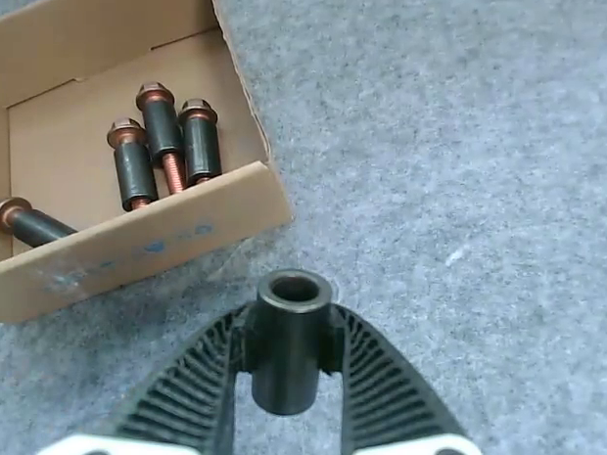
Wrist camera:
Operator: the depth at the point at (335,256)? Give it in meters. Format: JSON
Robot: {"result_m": 0.209}
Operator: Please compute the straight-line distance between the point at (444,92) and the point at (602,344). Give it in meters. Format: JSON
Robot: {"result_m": 0.140}
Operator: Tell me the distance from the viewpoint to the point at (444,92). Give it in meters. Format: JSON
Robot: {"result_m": 0.234}
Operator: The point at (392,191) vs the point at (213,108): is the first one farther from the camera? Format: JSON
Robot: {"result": false}
